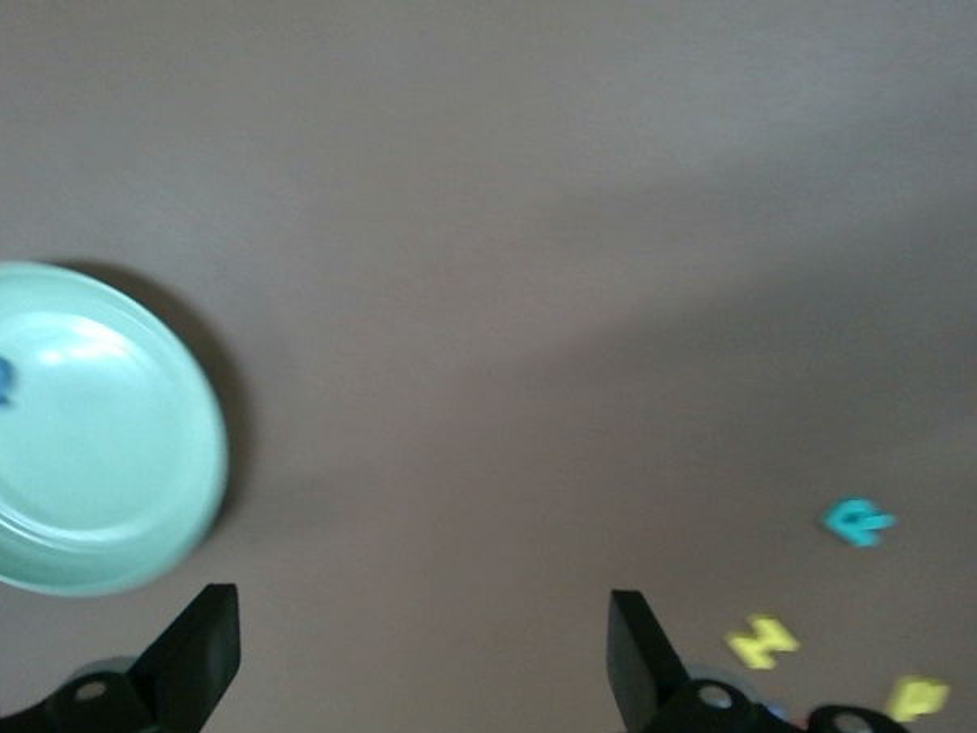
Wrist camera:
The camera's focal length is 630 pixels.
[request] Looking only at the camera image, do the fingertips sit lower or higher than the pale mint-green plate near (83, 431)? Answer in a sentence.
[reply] The fingertips are lower in the camera image.
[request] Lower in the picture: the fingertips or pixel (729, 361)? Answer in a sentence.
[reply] The fingertips are lower in the picture.
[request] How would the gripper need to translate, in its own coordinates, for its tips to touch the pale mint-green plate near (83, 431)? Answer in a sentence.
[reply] The move is 22.3 cm left, 1.3 cm up and 21.7 cm forward.
